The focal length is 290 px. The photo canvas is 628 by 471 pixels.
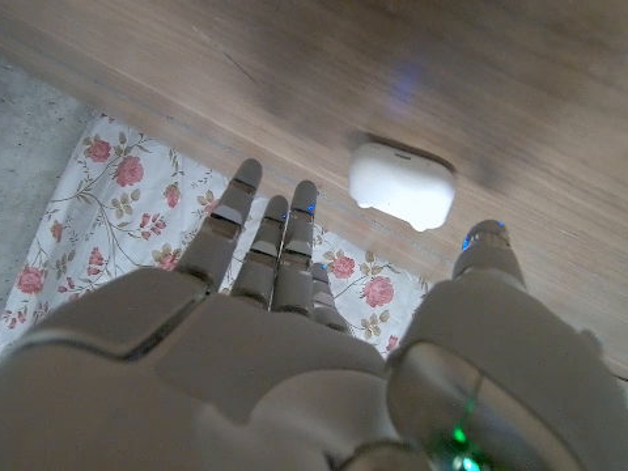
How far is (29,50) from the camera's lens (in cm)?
40.0

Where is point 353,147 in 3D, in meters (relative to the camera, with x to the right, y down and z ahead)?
(0.025, -0.051, 0.184)

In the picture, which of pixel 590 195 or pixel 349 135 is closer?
pixel 590 195

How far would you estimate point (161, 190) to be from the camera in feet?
2.12

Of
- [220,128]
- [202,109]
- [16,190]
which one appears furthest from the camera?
[16,190]

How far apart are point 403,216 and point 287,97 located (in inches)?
3.54

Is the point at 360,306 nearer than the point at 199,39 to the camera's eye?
No

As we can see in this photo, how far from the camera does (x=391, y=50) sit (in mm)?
99

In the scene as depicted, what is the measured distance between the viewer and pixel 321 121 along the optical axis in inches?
6.78

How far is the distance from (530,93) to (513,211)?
3.51 inches

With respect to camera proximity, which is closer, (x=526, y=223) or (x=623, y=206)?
(x=623, y=206)

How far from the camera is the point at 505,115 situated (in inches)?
3.96

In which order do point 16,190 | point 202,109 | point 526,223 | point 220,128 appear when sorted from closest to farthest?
point 526,223 → point 202,109 → point 220,128 → point 16,190

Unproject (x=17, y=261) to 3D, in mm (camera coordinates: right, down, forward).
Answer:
(-748, 61, 755)

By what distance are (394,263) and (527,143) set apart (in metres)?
0.50

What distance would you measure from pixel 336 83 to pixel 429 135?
4.7cm

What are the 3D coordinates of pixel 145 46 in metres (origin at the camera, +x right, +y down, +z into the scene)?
(-0.110, -0.115, 0.199)

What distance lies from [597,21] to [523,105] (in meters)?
0.03

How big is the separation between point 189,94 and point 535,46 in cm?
24.3

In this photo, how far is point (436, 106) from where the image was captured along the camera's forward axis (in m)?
0.11

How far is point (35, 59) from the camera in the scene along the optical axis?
43.6 centimetres

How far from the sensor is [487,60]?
3.36 inches

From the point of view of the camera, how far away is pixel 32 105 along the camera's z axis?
0.65 m
